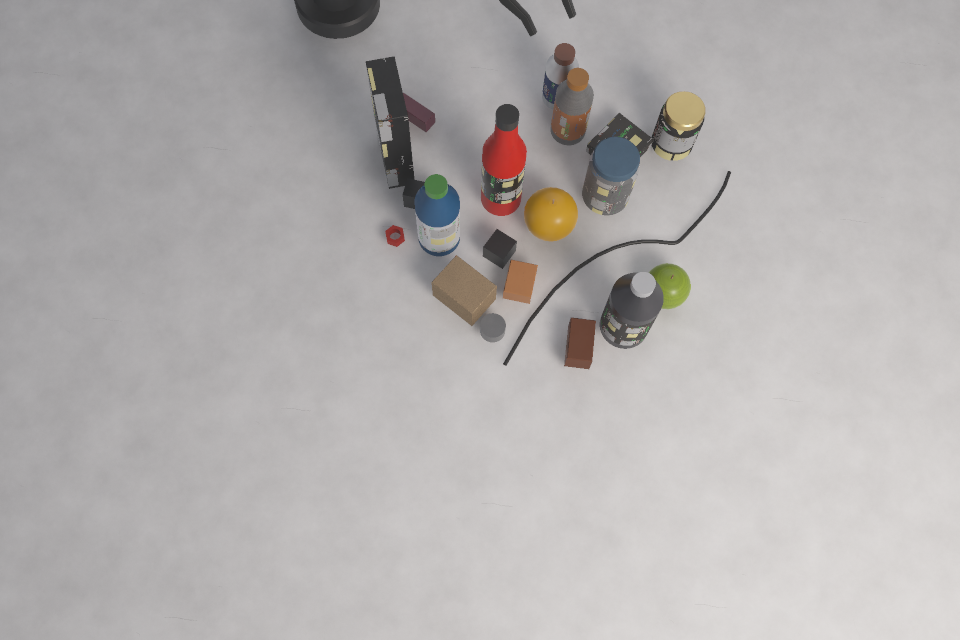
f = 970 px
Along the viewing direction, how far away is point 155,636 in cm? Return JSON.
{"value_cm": 122}
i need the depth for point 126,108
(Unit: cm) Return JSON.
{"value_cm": 148}
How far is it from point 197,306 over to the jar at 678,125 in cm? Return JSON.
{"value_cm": 73}
